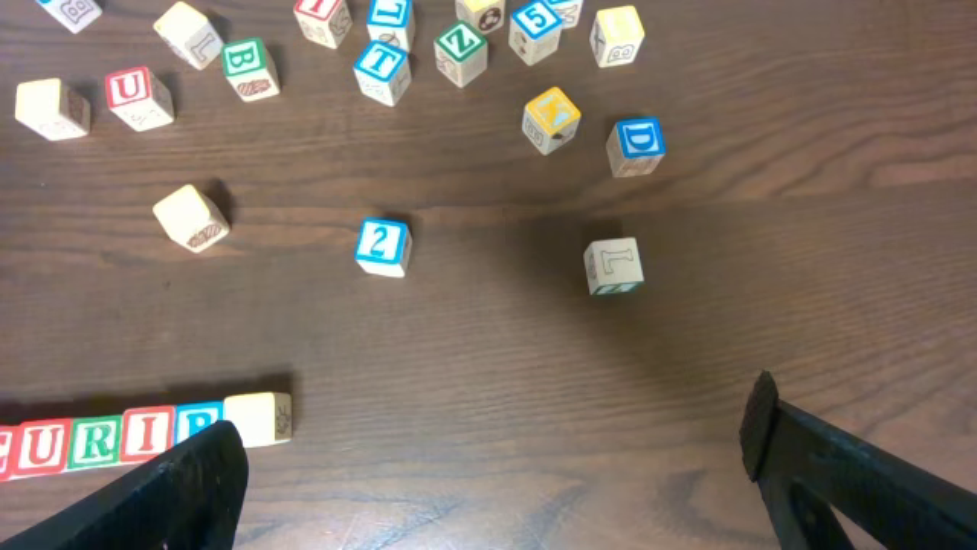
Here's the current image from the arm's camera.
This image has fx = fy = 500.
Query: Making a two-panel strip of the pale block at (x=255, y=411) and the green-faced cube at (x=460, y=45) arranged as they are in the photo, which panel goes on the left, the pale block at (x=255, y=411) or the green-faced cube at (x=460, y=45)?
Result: The pale block
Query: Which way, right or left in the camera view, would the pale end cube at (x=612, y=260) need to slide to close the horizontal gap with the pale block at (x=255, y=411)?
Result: Left
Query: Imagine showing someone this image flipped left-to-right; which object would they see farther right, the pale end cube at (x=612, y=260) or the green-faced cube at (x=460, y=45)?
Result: The green-faced cube
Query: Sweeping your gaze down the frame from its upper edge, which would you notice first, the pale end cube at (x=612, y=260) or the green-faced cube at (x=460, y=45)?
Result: The green-faced cube
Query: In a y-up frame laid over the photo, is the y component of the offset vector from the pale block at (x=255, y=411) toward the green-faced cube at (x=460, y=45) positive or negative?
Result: Positive
